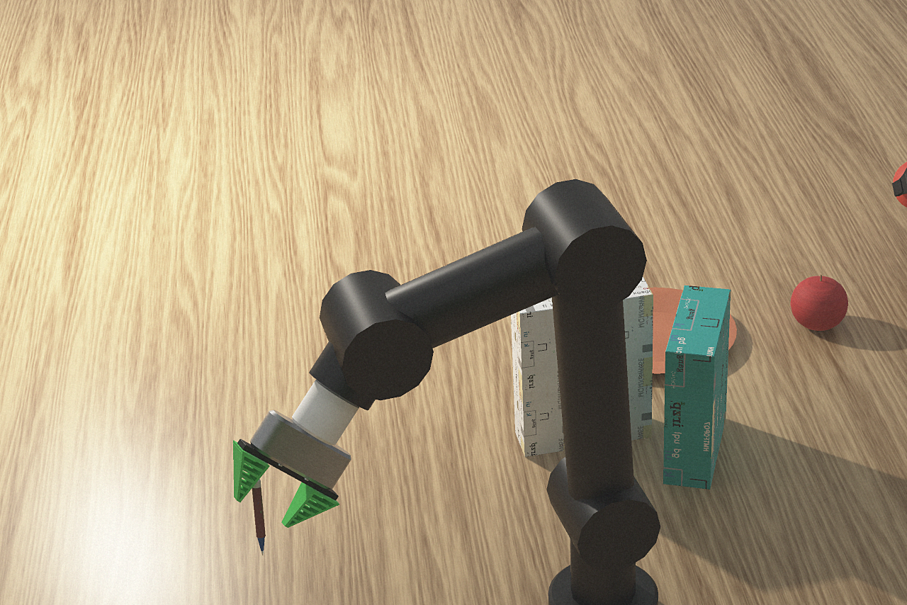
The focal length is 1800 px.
The pen at pixel (258, 514) sits 1.8 meters from the camera.
When the spot at pixel (409, 278) and the box at pixel (696, 386) are compared by distance to the camera, the closer is the box at pixel (696, 386).
Along the camera's viewing axis, the spot at pixel (227, 581) is 2.1 meters out.
Of the spot at pixel (27, 295) and the spot at pixel (711, 334), the camera is farther from the spot at pixel (27, 295).
From the viewpoint of this photo, the spot at pixel (510, 428) is 2.4 meters away.
The actual distance between the box at pixel (696, 386) and the pen at pixel (258, 514) is close to 0.6 meters.
